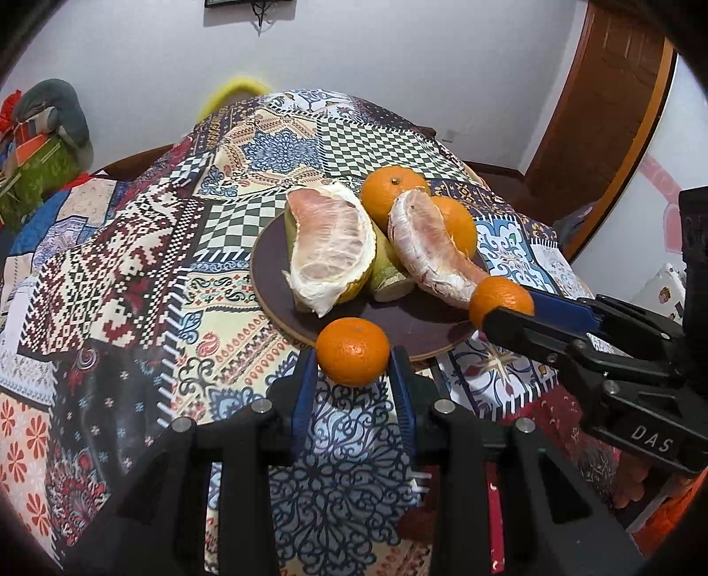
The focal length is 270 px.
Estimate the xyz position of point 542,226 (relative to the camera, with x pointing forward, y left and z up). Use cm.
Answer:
(34.0, -28.8, 9.2)

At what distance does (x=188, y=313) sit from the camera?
0.164m

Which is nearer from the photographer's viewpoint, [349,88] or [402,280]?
[402,280]

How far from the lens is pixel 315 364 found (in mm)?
111

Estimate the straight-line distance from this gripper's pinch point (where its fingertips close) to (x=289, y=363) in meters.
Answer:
0.051

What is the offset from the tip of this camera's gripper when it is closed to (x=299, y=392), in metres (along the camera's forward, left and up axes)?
(-0.044, 0.019, -0.001)

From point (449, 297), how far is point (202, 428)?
148 mm

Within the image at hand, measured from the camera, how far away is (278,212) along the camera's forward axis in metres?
0.251

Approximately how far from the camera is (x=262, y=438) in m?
0.066

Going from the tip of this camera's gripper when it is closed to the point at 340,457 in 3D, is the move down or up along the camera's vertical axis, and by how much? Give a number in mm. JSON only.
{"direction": "down", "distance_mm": 59}

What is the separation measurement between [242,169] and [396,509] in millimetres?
391

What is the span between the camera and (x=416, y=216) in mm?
169

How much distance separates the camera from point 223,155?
29.6 centimetres

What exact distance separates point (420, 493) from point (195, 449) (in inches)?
4.74

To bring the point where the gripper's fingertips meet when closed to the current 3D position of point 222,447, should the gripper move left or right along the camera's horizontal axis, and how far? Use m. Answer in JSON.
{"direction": "left", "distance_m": 0.037}

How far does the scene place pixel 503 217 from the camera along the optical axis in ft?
1.006

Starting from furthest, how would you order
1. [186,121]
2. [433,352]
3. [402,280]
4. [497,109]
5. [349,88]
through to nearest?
[497,109], [349,88], [186,121], [402,280], [433,352]

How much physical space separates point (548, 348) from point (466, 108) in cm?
182.1

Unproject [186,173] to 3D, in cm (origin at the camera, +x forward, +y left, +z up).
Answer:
(25.8, 20.0, 13.4)

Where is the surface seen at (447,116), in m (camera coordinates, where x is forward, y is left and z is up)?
(1.389, -0.577, 1.055)

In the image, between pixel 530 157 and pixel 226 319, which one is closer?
pixel 226 319

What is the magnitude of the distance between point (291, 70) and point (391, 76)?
52.1 centimetres

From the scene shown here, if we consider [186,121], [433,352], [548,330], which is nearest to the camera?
[548,330]

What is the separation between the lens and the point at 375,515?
105 millimetres

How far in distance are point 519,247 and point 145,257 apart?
1.309 feet

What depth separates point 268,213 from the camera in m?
0.247

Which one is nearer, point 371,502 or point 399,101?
point 371,502
